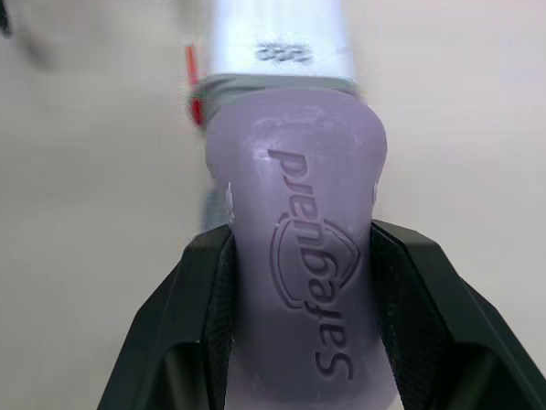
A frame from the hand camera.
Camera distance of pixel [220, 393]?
about 0.066 m

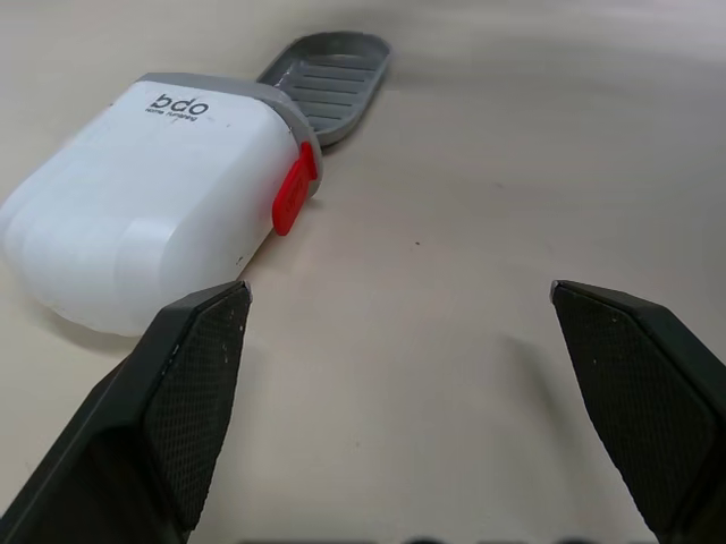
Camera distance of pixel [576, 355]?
about 0.093 m

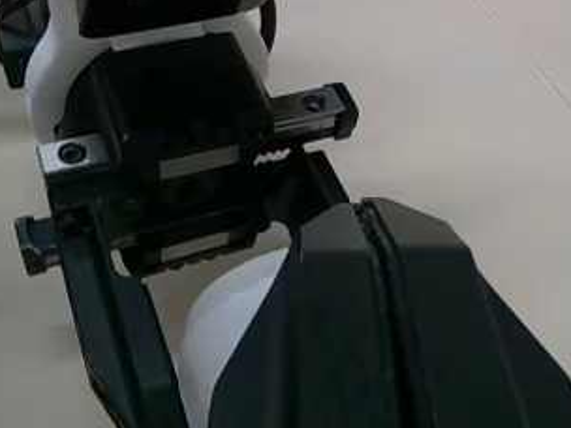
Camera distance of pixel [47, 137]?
about 0.183 m

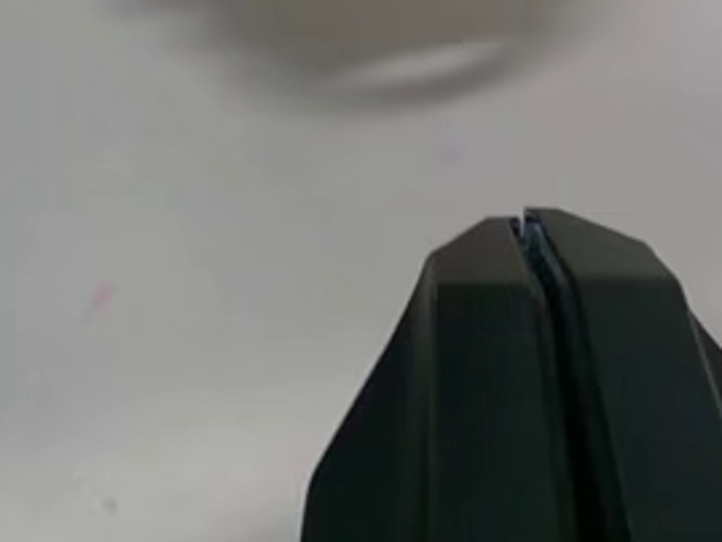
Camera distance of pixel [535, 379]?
about 0.067 m

